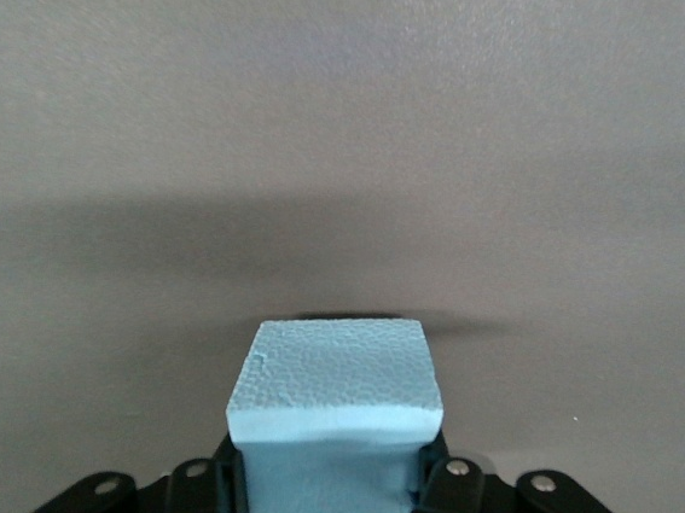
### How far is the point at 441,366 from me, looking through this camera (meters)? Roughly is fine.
0.19

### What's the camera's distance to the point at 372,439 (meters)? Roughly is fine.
0.13

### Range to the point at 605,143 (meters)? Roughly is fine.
0.17

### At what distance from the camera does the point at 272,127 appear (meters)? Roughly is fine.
0.17

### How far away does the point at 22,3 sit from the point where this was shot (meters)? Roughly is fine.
0.16

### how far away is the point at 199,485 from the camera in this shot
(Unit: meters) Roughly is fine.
0.11

